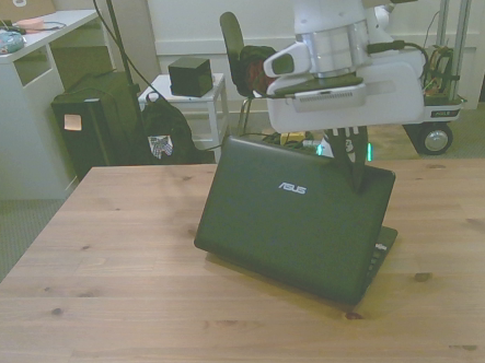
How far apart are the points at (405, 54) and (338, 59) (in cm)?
7.9
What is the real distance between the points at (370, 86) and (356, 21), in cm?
7.7
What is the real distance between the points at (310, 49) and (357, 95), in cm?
8.1
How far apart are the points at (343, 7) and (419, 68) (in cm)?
11.4
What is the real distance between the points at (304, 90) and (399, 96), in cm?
11.6
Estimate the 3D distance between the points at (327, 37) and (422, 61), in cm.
11.4
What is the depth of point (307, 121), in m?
0.553
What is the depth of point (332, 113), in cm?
53.6
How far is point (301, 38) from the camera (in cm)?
48.9
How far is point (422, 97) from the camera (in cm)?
49.4
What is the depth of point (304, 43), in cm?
48.6
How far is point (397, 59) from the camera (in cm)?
48.3
